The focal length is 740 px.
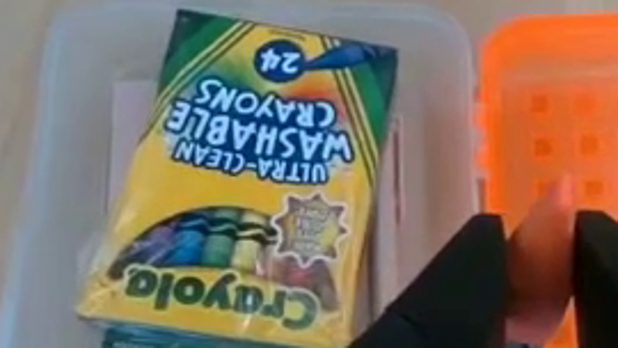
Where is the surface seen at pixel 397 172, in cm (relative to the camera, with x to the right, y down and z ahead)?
(3.2, 0.0, 26.3)

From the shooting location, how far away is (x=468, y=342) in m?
0.070

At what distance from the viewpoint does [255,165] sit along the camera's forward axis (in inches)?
8.82

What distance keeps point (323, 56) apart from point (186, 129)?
0.048 metres

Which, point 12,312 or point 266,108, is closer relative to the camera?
point 266,108

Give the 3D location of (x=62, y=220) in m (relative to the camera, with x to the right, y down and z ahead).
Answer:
(-0.078, 0.015, 0.266)

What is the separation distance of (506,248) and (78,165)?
201 millimetres

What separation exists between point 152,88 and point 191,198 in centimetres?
6.5

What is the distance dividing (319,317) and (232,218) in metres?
0.037

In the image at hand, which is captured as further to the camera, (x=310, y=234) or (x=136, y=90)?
(x=136, y=90)

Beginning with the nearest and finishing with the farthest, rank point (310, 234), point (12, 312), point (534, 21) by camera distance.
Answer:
point (310, 234) → point (12, 312) → point (534, 21)

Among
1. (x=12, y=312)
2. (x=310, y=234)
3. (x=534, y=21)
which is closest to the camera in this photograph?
(x=310, y=234)

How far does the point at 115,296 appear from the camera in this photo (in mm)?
215

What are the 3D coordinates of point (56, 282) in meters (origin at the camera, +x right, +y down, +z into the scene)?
(-0.078, 0.034, 0.261)

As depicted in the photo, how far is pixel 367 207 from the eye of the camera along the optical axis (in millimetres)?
222

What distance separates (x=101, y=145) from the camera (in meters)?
0.272

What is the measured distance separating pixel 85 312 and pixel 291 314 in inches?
2.11

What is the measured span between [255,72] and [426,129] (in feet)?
0.226

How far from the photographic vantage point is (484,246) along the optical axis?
0.309 feet

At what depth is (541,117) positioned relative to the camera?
269mm

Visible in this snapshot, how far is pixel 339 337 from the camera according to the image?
20.8 cm

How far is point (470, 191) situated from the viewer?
0.807 feet

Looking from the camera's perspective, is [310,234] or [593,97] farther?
[593,97]
